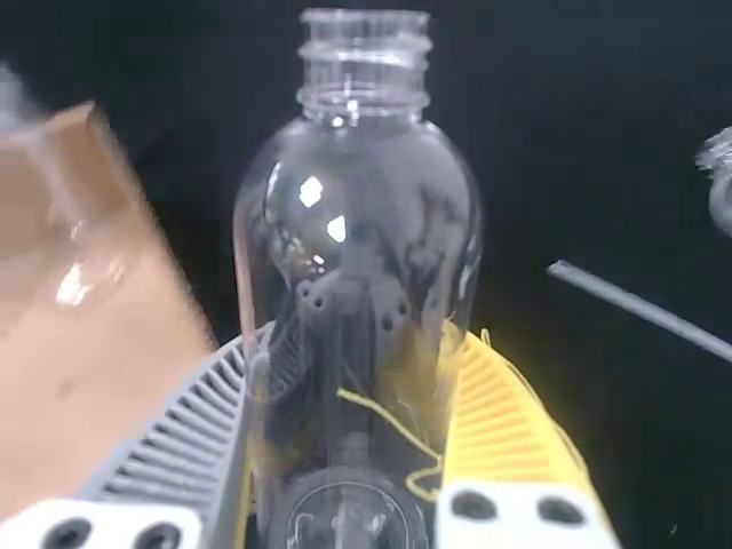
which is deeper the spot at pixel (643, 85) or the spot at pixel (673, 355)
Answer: The spot at pixel (643, 85).
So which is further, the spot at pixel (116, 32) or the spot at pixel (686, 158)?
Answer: The spot at pixel (116, 32).
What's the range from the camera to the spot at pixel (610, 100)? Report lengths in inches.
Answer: Around 11.6 in.
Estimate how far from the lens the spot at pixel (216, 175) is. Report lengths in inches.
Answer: Around 11.6 in.
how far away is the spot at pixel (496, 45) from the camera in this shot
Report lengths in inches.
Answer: Around 12.3 in.
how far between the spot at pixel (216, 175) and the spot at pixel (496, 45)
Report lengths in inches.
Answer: Around 7.2 in.
